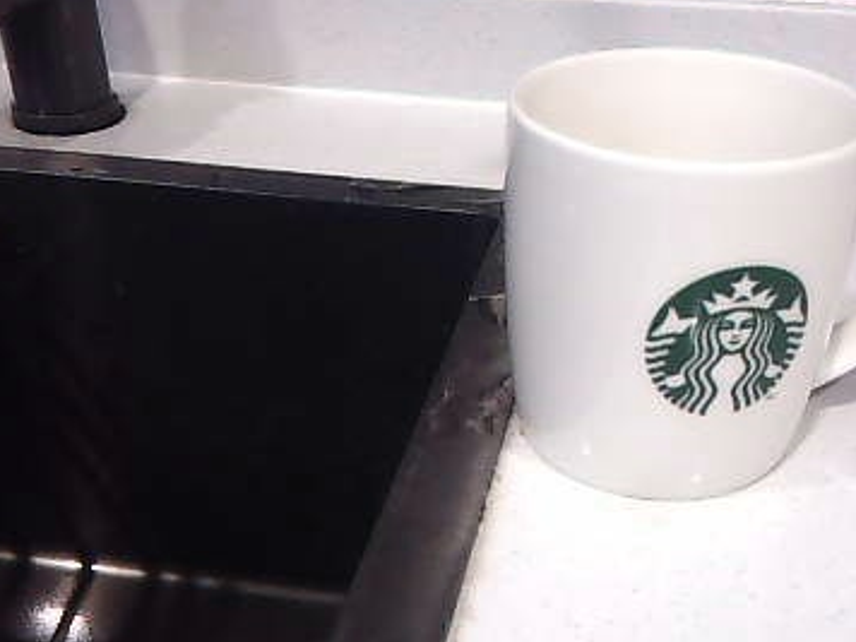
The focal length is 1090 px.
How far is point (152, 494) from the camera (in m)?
0.506
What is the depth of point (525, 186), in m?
0.255
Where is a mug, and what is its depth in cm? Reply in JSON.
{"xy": [684, 183], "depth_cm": 22.6}
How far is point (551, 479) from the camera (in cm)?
28.6
